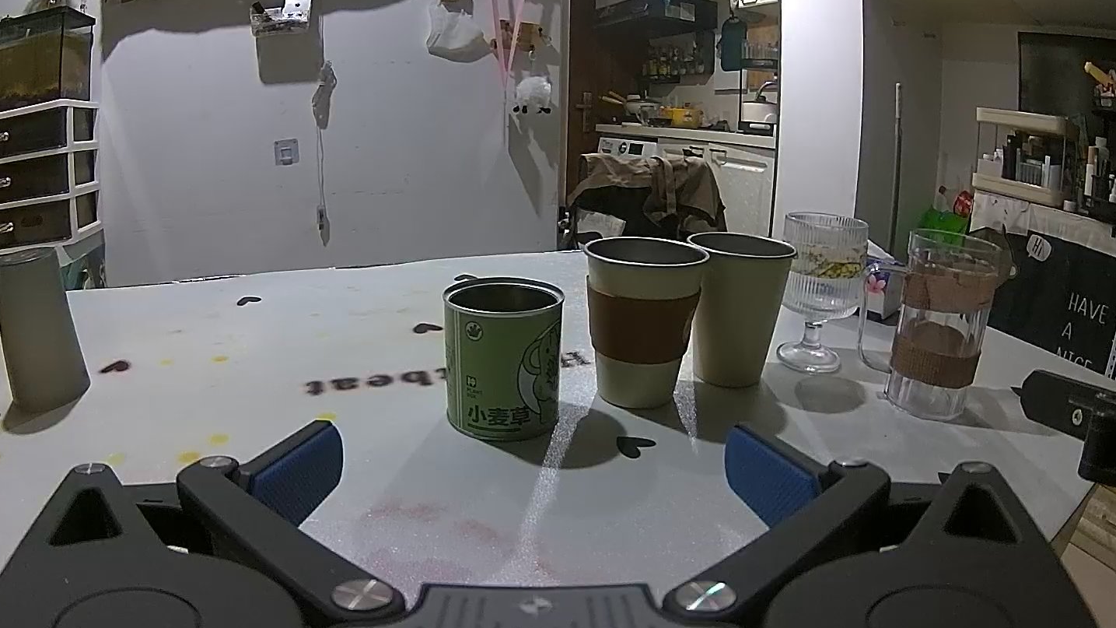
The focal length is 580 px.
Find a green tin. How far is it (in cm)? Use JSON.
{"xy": [502, 325], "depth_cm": 31.4}
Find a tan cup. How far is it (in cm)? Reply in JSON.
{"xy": [744, 279], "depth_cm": 37.2}
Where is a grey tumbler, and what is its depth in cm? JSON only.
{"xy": [44, 360], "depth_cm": 31.3}
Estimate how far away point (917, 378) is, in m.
0.34
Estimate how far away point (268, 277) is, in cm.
65.5
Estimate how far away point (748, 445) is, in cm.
13.1
